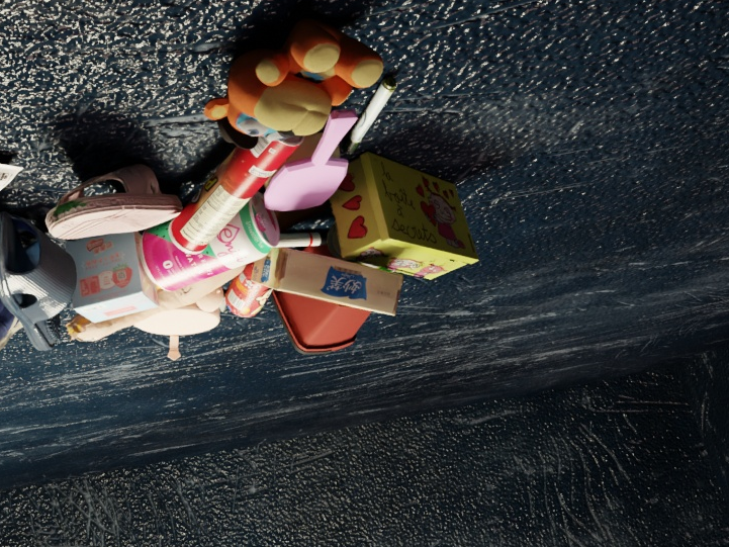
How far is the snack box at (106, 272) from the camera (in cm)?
120.2
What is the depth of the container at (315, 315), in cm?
142.9
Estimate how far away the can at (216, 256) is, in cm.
117.0
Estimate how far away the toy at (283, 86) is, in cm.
86.3
